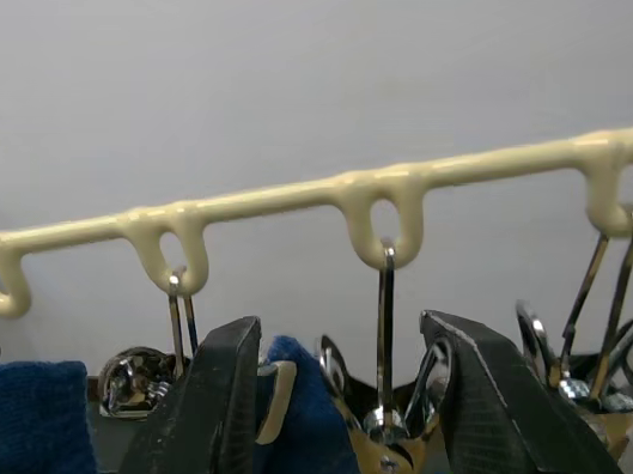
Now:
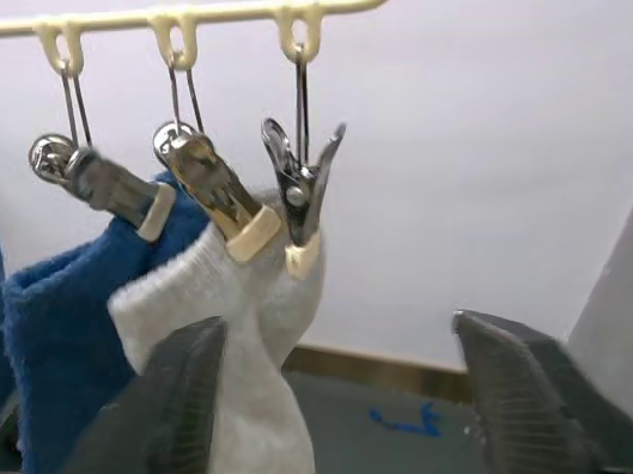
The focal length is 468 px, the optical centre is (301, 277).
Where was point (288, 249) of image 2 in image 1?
moved
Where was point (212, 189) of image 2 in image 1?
moved
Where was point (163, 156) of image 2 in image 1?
moved
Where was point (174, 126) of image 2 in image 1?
moved
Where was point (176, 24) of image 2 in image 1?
moved
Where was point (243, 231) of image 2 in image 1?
moved
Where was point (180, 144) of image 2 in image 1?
moved
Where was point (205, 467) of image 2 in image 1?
on the gripper
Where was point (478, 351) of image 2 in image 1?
on the gripper
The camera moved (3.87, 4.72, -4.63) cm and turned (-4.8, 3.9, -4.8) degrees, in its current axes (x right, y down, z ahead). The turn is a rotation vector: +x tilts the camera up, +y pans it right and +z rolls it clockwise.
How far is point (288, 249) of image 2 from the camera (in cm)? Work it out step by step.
In image 1: it moved, so can't triangulate
Estimated depth ≈ 18.6 cm
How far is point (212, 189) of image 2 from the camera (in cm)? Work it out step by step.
In image 1: it moved, so can't triangulate
Estimated depth ≈ 17.1 cm
